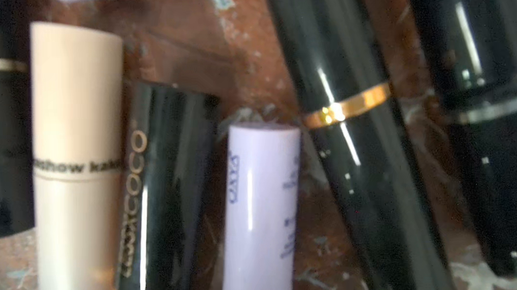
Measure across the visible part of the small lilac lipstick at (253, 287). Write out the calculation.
Real span ≈ 1.7 cm
Edges: (222, 286), (292, 289)
Span in pixels = sqrt((292 - 222)^2 + (289 - 286)^2) = 70 px
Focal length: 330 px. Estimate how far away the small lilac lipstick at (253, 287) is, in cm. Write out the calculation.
Distance from the camera = focal length * real span / span in pixels = 330 * 1.7 / 70 = 8.0 cm
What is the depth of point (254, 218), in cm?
7.4
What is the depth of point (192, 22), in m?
0.08
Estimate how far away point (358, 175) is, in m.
0.07
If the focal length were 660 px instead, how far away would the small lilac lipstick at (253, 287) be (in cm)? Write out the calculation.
Distance from the camera = focal length * real span / span in pixels = 660 * 1.7 / 70 = 16.0 cm
